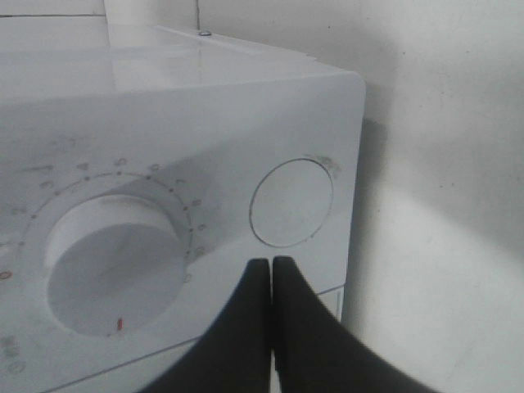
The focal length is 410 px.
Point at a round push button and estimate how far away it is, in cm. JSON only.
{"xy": [291, 202], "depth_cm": 14.9}
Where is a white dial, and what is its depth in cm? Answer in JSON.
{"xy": [115, 261], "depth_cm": 10.9}
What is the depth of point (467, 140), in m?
0.129
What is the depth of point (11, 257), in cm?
11.1
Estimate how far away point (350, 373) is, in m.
0.066
